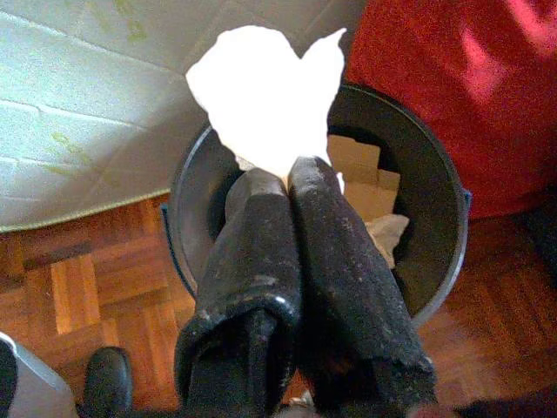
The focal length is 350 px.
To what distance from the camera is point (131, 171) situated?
531 mm

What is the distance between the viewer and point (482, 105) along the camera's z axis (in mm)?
332

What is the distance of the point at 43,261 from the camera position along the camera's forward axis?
0.628 meters

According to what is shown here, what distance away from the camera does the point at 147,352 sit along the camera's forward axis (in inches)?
23.13

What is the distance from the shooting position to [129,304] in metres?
0.609

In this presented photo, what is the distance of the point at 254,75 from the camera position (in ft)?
0.334

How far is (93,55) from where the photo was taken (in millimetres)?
314

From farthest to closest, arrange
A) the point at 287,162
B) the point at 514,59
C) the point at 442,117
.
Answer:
the point at 442,117, the point at 514,59, the point at 287,162

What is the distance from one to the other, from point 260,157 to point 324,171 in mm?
19

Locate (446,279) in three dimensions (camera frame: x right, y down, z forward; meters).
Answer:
(0.151, 0.065, 0.313)

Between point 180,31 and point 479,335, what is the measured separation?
60.5cm

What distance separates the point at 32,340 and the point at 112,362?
0.153 metres

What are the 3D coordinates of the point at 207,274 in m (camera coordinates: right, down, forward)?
(-0.012, 0.012, 0.061)

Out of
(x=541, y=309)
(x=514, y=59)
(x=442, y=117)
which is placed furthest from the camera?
(x=541, y=309)

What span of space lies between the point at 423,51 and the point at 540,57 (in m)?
0.093

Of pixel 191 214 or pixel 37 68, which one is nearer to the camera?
pixel 37 68

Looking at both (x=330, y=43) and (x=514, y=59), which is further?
(x=514, y=59)

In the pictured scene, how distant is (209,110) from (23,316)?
2.279 ft

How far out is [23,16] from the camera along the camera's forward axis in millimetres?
267

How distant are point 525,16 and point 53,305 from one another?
0.735 meters

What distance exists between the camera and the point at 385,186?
40.9cm

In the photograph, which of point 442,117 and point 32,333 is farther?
point 32,333

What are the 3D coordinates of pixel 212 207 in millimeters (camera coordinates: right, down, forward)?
(-80, 2, 430)
